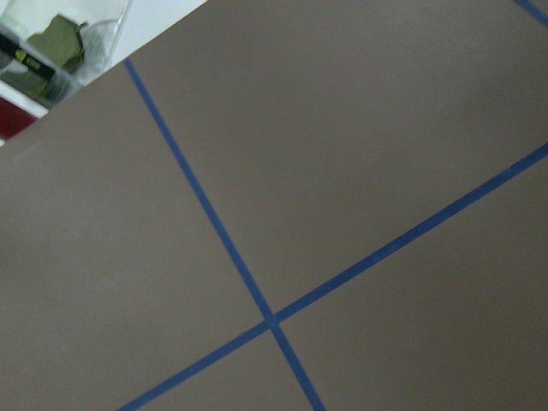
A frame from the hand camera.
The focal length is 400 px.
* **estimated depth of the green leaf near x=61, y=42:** 0.661 meters.
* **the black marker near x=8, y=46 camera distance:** 0.516 meters.
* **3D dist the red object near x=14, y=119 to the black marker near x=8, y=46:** 0.096 meters.
